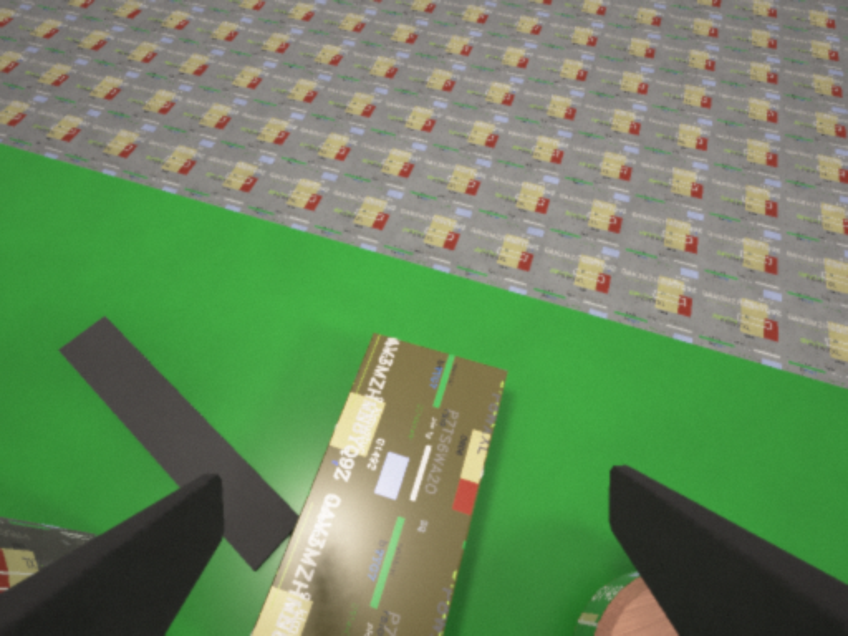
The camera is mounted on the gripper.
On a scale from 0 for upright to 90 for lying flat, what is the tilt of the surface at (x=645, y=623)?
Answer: 90 degrees
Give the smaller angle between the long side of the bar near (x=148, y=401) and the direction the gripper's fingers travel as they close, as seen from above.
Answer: 42 degrees
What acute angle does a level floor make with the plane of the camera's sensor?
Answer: 29 degrees
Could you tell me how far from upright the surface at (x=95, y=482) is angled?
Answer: 90 degrees
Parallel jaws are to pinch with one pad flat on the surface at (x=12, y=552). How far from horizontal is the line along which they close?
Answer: 0 degrees
